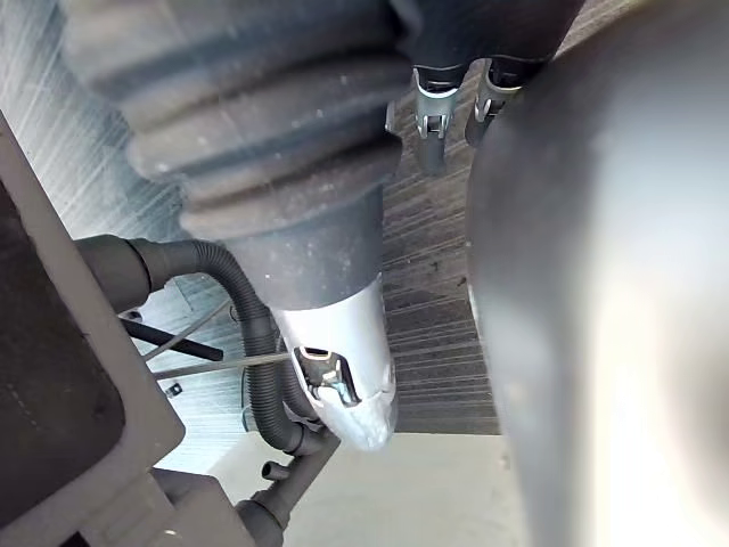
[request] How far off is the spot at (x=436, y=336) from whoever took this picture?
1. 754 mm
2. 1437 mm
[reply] 1. 754 mm
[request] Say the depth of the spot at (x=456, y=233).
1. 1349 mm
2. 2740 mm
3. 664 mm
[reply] 3. 664 mm
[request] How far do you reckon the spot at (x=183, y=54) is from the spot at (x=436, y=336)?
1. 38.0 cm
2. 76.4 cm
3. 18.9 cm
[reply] 2. 76.4 cm
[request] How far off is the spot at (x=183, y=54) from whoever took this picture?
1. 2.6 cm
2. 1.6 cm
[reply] 1. 2.6 cm
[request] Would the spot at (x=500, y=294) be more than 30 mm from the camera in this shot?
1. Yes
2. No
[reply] 1. Yes
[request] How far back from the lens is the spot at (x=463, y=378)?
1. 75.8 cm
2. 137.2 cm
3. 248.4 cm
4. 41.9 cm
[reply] 1. 75.8 cm
